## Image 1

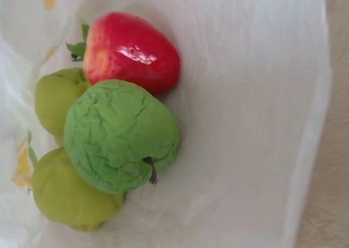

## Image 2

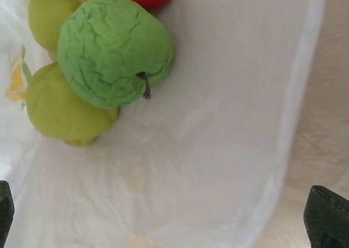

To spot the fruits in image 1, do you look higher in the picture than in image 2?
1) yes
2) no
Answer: 2)
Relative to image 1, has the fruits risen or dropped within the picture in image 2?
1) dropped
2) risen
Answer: 2)
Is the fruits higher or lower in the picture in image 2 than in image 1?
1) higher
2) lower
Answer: 1)
